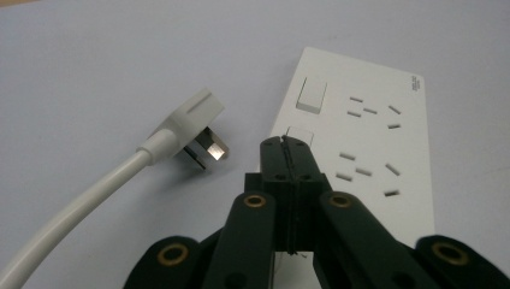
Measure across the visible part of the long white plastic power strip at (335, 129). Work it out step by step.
Actual size ≈ 8.4 cm
Edge pixels: (280, 108), (428, 166)
Size in the image = sqrt((428 - 280)^2 + (166 - 108)^2) = 159 px
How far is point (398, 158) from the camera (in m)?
0.14
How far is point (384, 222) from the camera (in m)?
0.12
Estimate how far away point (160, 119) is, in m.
0.17
